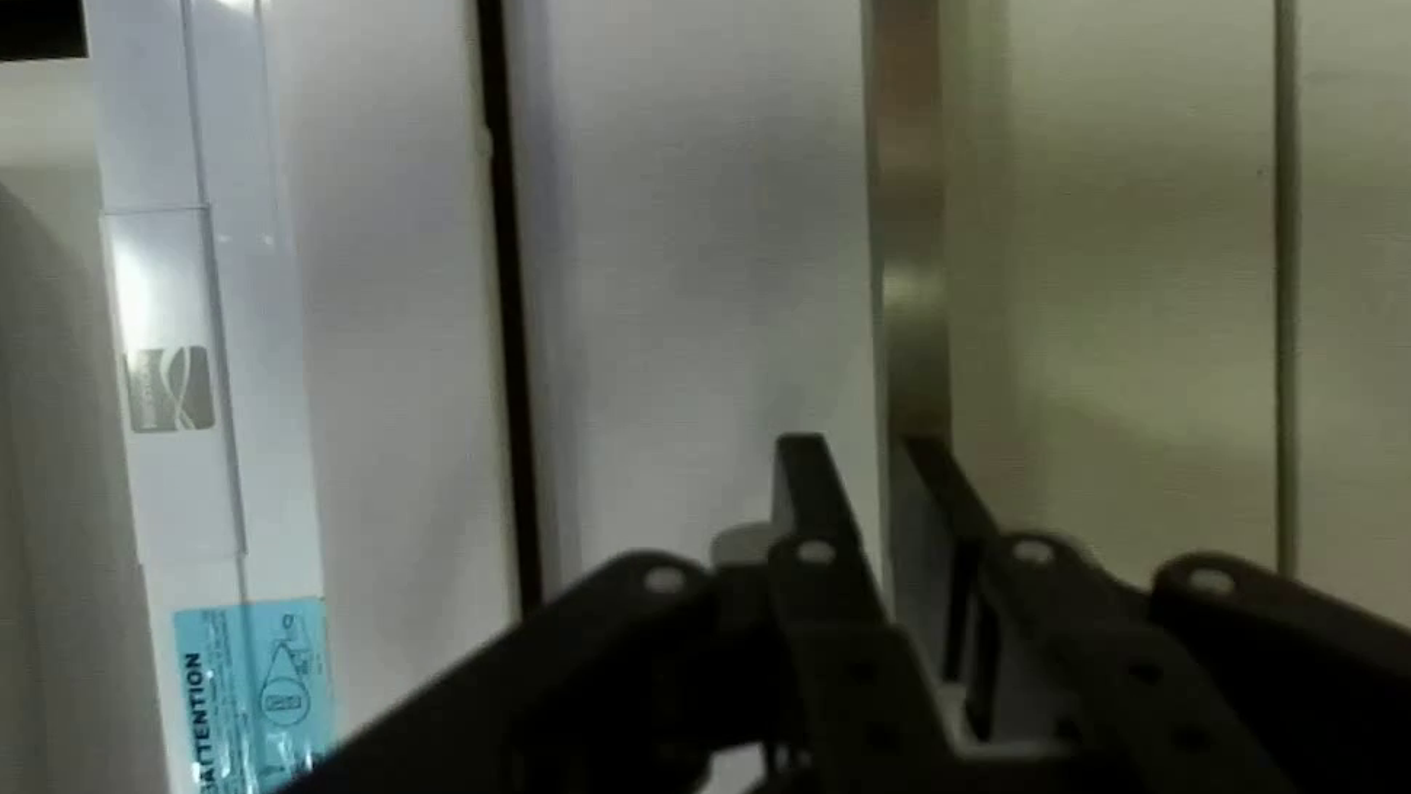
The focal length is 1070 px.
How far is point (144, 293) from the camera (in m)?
0.376
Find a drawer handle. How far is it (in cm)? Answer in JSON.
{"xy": [905, 223], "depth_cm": 19.9}
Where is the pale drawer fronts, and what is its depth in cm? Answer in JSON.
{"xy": [1117, 210], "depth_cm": 20.9}
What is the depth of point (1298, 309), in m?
0.211
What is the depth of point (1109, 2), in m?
0.205
